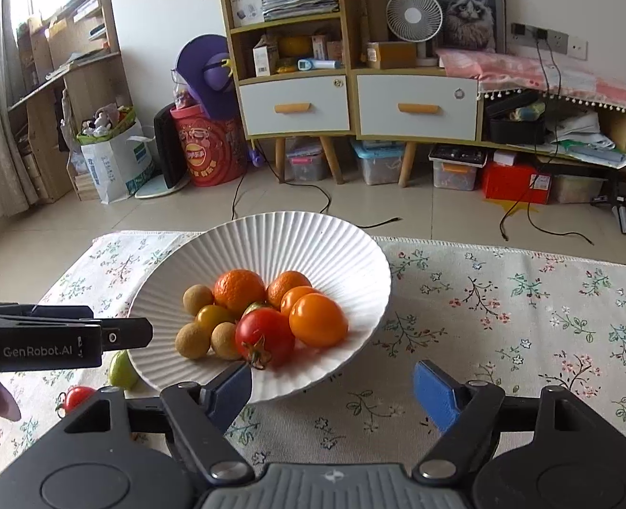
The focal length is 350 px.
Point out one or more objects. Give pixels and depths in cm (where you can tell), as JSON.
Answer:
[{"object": "white ribbed bowl", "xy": [336, 257], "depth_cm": 29.7}, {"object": "floral cloth", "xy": [549, 323], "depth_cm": 24.0}, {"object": "small red tomato", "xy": [76, 398]}]

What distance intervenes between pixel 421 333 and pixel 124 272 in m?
0.340

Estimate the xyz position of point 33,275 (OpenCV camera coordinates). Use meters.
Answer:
(-1.147, 0.053, 1.107)

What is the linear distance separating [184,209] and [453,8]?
1.197 metres

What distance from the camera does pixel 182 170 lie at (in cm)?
139.5

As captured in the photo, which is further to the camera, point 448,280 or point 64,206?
point 64,206

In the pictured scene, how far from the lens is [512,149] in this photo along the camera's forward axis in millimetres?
966

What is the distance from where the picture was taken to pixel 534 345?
0.226 m

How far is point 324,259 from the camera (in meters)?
0.302

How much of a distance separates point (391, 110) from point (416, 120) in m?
0.081

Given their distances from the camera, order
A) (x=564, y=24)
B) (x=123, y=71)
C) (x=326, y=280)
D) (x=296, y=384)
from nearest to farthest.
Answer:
(x=296, y=384) → (x=326, y=280) → (x=564, y=24) → (x=123, y=71)

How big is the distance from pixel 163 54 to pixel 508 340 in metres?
1.652

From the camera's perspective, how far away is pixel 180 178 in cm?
139.4

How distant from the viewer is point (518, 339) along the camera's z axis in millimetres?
235

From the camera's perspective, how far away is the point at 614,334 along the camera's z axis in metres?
0.212

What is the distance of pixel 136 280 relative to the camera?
0.358 m

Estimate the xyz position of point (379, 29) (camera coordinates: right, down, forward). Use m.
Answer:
(0.199, -0.721, 0.946)

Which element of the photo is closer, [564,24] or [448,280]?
[448,280]
